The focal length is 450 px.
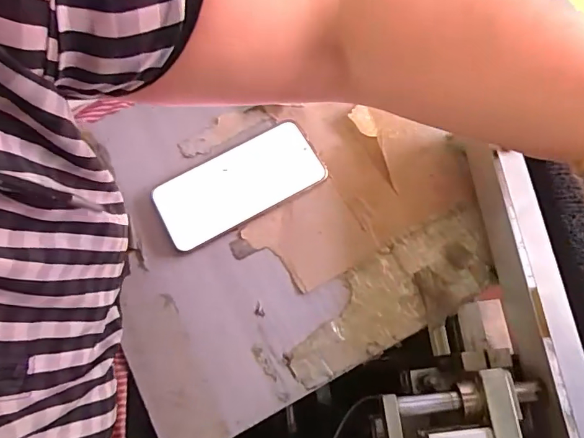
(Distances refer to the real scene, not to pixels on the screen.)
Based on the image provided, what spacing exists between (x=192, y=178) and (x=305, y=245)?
125 mm

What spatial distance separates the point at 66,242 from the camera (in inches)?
9.72

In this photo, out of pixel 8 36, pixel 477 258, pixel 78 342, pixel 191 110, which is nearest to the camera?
pixel 8 36

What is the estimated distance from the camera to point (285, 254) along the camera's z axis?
1.344ft

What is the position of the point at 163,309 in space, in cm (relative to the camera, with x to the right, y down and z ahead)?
(-11.3, 8.0, 39.6)

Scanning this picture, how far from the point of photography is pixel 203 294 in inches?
15.78

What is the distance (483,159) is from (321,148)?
153 millimetres

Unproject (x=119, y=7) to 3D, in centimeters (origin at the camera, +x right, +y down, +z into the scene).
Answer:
(-6.6, -8.1, 17.3)

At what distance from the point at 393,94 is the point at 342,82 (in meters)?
0.026

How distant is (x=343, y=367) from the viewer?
1.239 ft

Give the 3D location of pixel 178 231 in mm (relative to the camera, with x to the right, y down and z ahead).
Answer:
(-102, 11, 405)

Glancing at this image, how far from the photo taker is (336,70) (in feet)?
0.729

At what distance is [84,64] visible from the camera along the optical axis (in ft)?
0.613

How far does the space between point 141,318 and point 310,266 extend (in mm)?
155

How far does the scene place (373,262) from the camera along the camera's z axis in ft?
1.327

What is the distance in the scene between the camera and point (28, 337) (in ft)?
0.782

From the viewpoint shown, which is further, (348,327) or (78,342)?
(348,327)

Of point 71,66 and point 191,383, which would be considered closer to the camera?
point 71,66

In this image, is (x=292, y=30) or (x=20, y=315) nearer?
(x=292, y=30)

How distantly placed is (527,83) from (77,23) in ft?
0.612

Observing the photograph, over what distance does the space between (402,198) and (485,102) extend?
0.220 meters

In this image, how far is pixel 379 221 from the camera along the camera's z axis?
416 mm

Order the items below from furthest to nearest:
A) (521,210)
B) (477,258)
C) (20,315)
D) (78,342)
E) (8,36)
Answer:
(477,258), (521,210), (78,342), (20,315), (8,36)
